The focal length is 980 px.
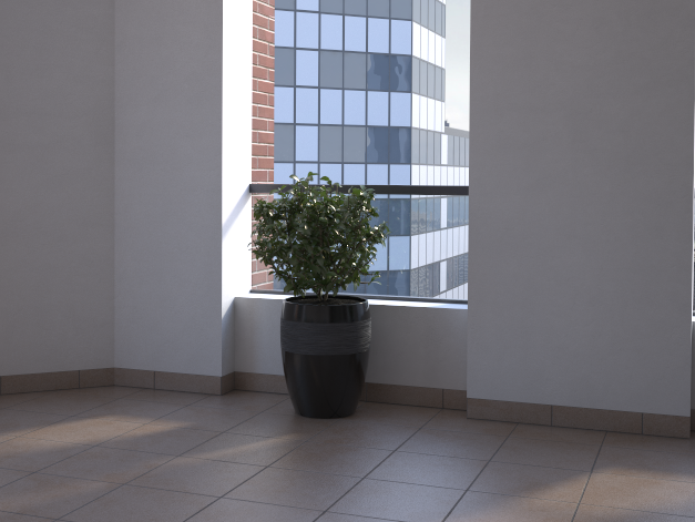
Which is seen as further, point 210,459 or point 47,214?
point 47,214

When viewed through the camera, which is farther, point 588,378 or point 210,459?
point 588,378

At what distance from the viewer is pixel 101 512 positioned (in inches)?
133

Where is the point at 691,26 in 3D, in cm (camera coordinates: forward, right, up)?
(424, 150, 102)

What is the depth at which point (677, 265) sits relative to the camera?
4.34 m

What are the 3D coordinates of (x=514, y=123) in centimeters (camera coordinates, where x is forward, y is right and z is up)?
(453, 78, 64)

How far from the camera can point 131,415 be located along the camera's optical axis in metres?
4.74

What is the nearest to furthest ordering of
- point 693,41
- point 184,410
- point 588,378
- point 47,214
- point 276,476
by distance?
point 276,476, point 693,41, point 588,378, point 184,410, point 47,214

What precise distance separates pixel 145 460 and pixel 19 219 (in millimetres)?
1749

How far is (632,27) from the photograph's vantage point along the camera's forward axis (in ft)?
14.2

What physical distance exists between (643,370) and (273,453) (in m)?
1.69

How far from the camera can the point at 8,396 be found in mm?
5121

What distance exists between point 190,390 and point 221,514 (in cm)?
190

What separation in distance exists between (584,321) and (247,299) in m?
1.77

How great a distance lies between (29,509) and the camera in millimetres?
3416

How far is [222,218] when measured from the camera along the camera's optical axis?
5.09m

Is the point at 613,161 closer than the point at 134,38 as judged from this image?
Yes

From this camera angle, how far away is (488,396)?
15.4ft

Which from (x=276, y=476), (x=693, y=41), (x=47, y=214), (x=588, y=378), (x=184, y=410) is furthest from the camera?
(x=47, y=214)

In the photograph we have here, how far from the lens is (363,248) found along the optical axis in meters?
4.67

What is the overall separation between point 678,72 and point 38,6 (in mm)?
3203

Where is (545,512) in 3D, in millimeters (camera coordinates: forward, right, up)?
(3426, 678, -858)

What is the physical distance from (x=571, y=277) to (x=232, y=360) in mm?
1862
